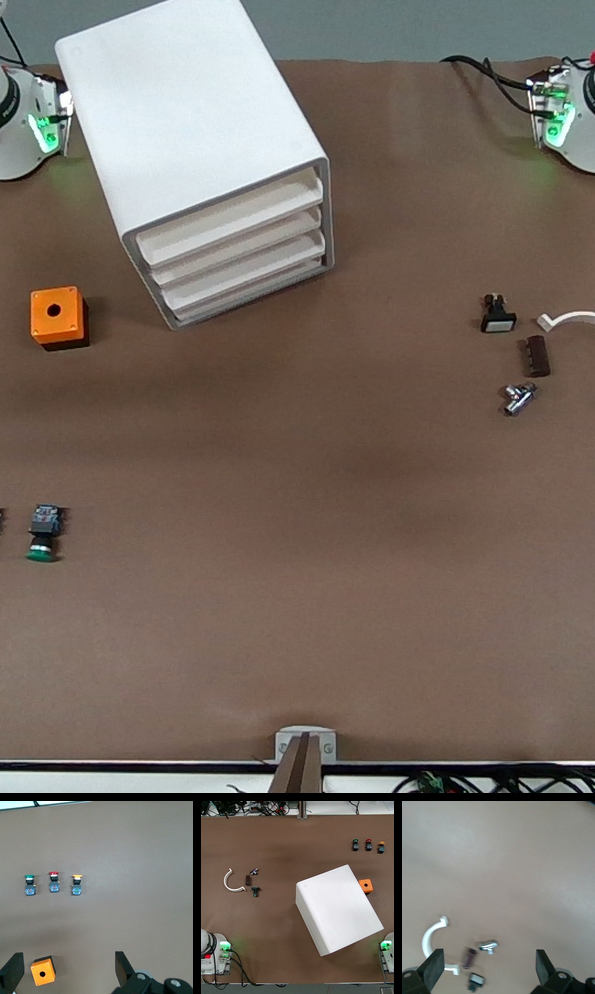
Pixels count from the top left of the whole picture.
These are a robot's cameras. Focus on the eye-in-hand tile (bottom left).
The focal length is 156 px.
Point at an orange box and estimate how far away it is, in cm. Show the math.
Position in the image: (43, 970)
Endpoints: (40, 959), (46, 983)
Span in the image = √((46 − 40)² + (983 − 959)²) = 25 px
Physical span ≈ 9.1 cm
Distance from the camera = focal length × physical span ÷ span in the image = 156 × 9.1 ÷ 25 = 56.8 cm
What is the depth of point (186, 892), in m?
0.648
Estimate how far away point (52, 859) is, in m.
0.620
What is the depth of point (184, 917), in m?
0.653
